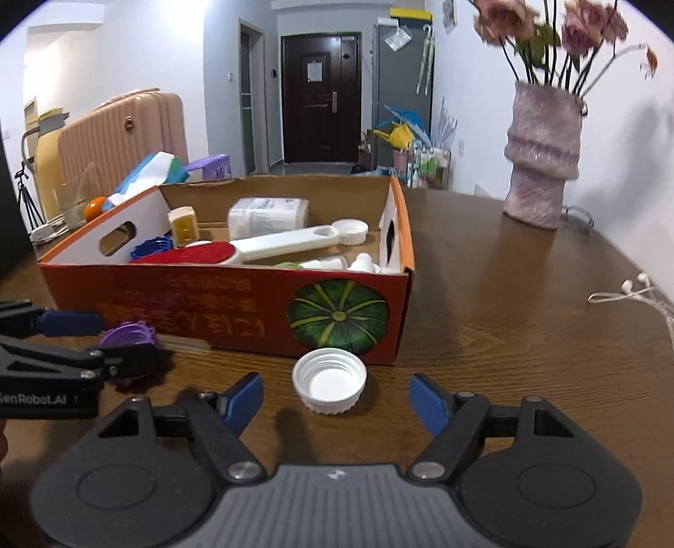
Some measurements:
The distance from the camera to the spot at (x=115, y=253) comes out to 0.290 m.
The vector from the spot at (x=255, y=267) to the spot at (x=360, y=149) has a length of 4.504 m.
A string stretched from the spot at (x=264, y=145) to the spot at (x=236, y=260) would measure 4.090 m.
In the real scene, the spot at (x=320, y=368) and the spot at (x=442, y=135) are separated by 2.382 m, point to point.
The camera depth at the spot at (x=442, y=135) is 2.013 m.
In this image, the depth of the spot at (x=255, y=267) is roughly 0.165 m.
